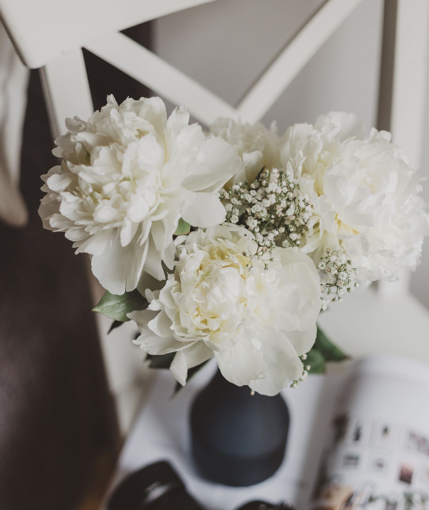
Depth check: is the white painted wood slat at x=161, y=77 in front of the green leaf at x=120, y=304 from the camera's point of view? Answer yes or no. No.
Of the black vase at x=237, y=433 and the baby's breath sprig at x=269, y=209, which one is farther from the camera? black vase
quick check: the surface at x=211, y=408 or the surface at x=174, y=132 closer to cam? surface at x=174, y=132
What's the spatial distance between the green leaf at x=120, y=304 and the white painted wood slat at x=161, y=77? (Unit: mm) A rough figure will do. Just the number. 287
